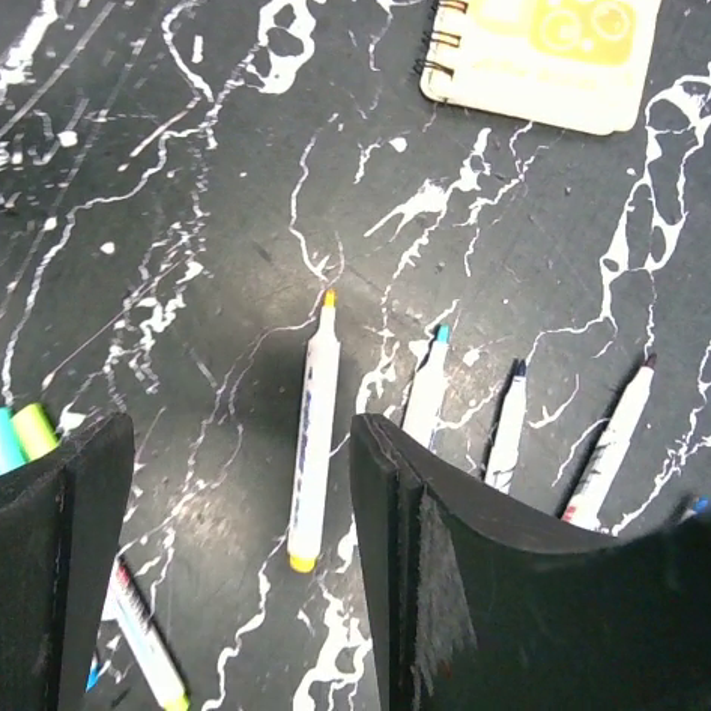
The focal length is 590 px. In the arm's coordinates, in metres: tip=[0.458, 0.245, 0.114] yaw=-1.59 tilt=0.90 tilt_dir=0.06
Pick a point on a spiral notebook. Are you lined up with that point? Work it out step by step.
Spiral notebook: pixel (558, 57)
Spot straight below the gripper: (269, 399)
Offset right in the picture ≈ 0.111 m
Offset up in the picture ≈ 0.130 m
Picture right, in the arm's axes = (cos(yaw), sin(yaw)) = (cos(-1.59), sin(-1.59)) = (-0.019, -1.000)
Picture up, in the arm's axes = (-sin(yaw), cos(yaw)) = (1.000, -0.019)
Move = offset right × picture right + offset up × picture up = 0.111 × (-0.019, -1.000) + 0.130 × (1.000, -0.019) = (0.128, -0.113) m
Target = tip + move = (0.458, 0.245) + (0.128, -0.113) = (0.586, 0.132) m
Length of the move = √(0.128² + (-0.113)²) = 0.171 m
Lined up (within 0.02 m)? 0.171 ≥ 0.02, so no
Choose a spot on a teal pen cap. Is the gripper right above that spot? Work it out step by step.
Teal pen cap: pixel (3, 447)
Spot straight below the gripper: (269, 399)
Offset right in the picture ≈ -0.109 m
Offset up in the picture ≈ -0.020 m
Picture right, in the arm's axes = (cos(yaw), sin(yaw)) = (cos(-1.59), sin(-1.59)) = (-0.019, -1.000)
Picture up, in the arm's axes = (-sin(yaw), cos(yaw)) = (1.000, -0.019)
Move = offset right × picture right + offset up × picture up = -0.109 × (-0.019, -1.000) + (-0.020) × (1.000, -0.019) = (-0.018, 0.109) m
Target = tip + move = (0.458, 0.245) + (-0.018, 0.109) = (0.440, 0.354) m
Length of the move = √((-0.018)² + 0.109²) = 0.110 m
Lined up (within 0.02 m)? 0.110 ≥ 0.02, so no
